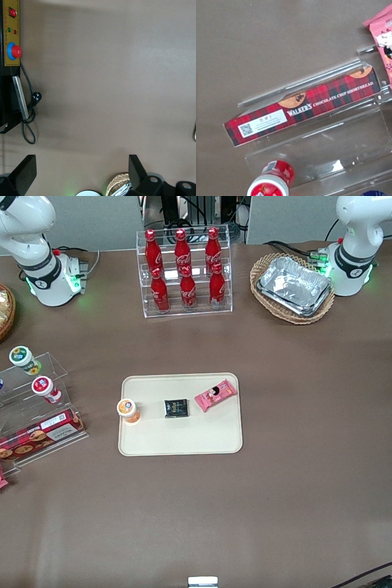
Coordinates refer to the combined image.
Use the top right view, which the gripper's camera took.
How far away does the red biscuit box at <301, 110> sit from the point where this was shot?
approximately 46.0 centimeters
depth of the spot at pixel <369, 71>
approximately 43.6 centimeters
Estimate, in the real 3D scene, the distance from the spot at pixel <378, 122> to the red biscuit box at <301, 110>.
approximately 16.6 centimeters
Tell me how far it is between the spot at pixel <369, 71> and the spot at pixel <215, 62>.
approximately 29.2 centimeters
For this image, determine the depth of the spot at pixel <339, 144>.
approximately 56.0 centimeters
Measure the spot at pixel <339, 144> to the spot at pixel <351, 30>, straight line.
approximately 20.7 centimeters
What's the z-distance of the spot at pixel <378, 122> from the camera?
approximately 54.2 centimeters
Could you estimate how far the spot at pixel <351, 30> is from the camera?
approximately 54.2 centimeters
